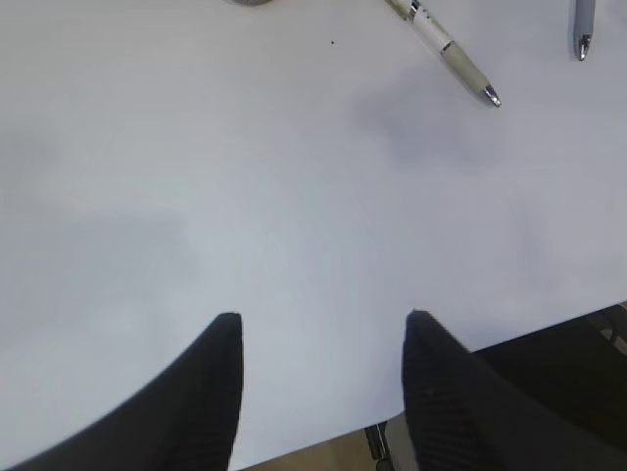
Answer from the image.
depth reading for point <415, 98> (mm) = 341
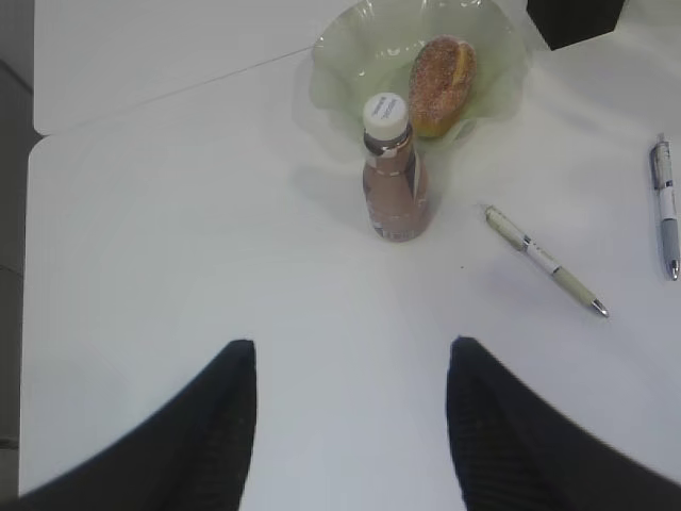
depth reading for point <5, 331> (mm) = 895
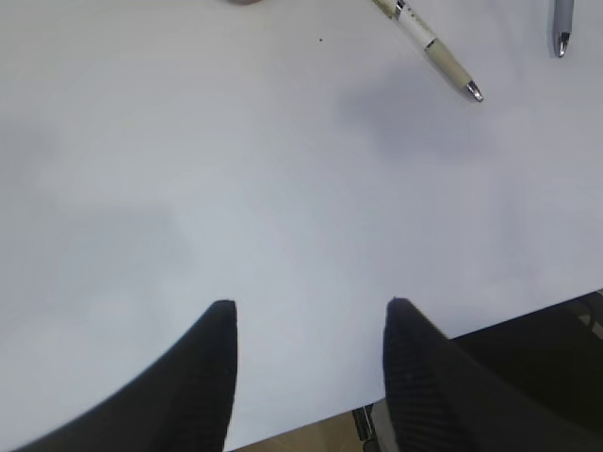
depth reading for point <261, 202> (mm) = 339
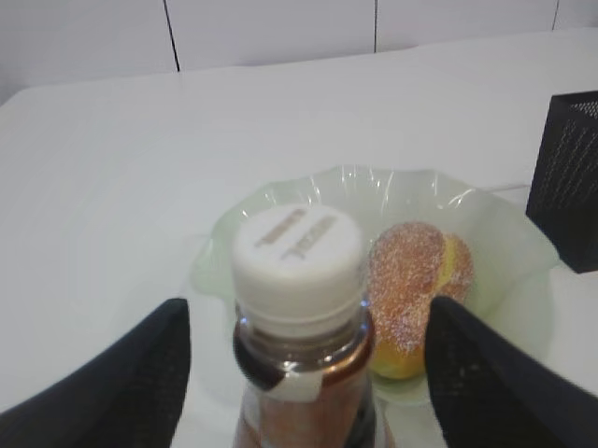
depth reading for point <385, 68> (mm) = 827
